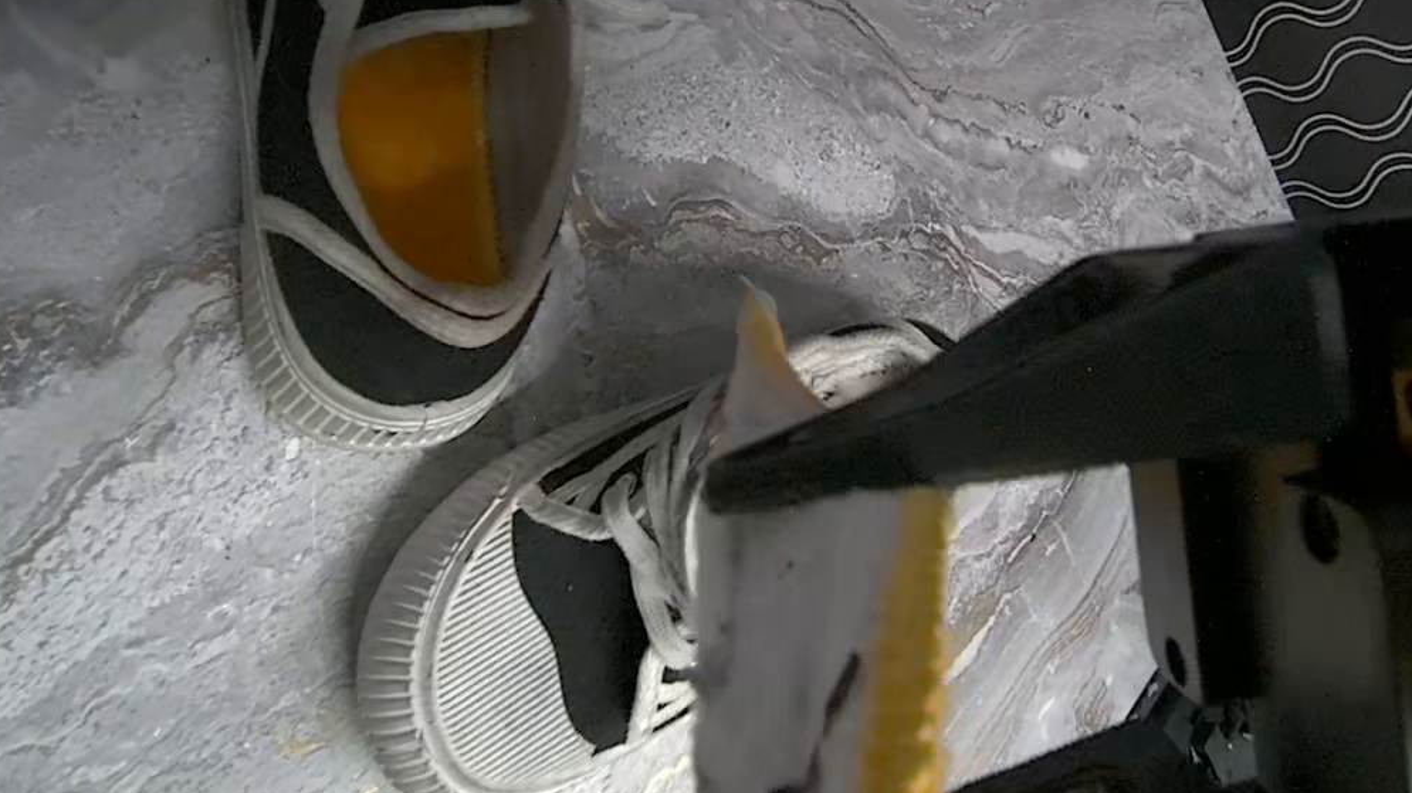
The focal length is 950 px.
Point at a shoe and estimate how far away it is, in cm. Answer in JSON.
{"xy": [522, 649], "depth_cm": 28.2}
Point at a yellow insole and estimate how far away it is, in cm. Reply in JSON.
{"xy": [419, 87], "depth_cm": 29.1}
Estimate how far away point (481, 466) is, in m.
0.320
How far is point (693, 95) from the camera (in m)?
0.393
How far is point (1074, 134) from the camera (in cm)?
53.8
